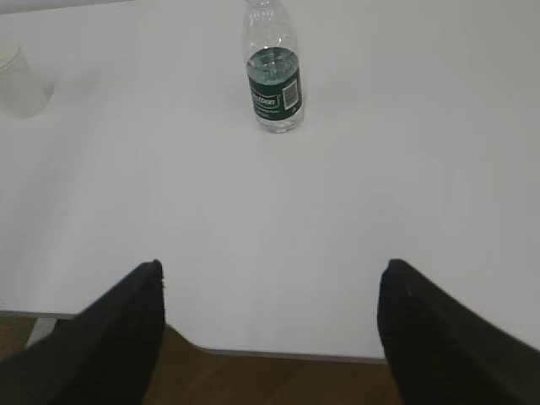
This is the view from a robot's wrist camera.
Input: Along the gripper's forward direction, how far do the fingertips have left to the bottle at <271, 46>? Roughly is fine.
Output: Approximately 34 centimeters.
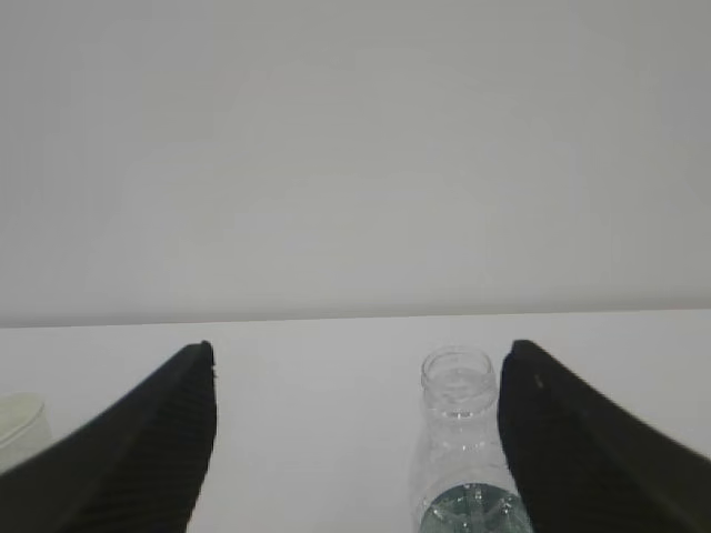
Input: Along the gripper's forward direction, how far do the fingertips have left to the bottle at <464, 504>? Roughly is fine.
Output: Approximately 6 centimeters.
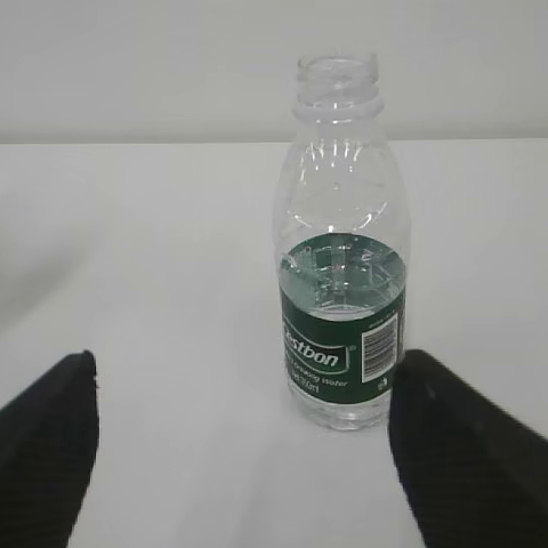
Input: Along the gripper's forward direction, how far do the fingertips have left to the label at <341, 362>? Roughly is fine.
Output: Approximately 11 centimeters.
